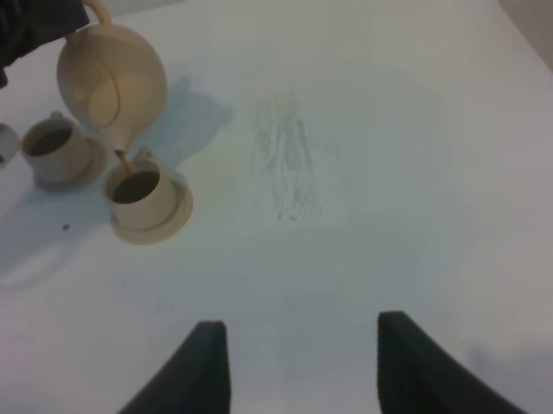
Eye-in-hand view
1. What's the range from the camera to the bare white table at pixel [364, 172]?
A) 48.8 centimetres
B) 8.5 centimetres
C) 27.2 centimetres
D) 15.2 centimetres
A
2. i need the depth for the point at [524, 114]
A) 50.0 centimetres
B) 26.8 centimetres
A
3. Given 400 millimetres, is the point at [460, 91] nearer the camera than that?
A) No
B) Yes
A
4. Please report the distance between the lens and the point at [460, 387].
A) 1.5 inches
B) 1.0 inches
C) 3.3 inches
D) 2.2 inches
C
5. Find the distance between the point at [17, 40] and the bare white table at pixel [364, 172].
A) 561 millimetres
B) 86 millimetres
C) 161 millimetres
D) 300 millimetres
D
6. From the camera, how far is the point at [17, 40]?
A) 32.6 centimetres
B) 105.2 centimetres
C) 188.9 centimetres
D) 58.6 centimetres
A
